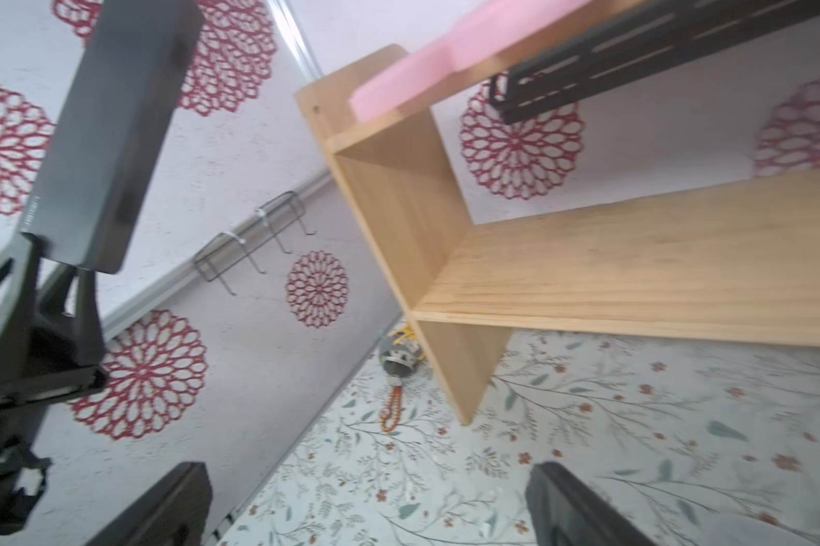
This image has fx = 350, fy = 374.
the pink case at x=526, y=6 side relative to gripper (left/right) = right
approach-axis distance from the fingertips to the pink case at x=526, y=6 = 0.144 m
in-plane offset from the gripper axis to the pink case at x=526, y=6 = right: 0.074 m, up: 0.126 m
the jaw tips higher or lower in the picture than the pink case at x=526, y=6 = lower
